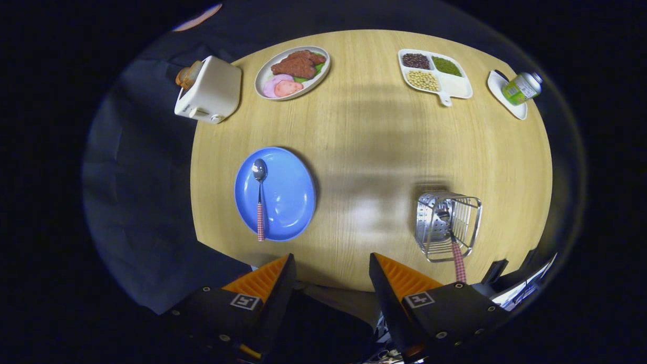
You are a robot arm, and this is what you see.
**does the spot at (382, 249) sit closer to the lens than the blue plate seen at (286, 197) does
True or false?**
true

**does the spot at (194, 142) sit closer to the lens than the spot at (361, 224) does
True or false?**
false

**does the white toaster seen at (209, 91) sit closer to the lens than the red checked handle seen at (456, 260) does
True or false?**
false

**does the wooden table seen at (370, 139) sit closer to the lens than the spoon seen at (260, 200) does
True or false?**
true

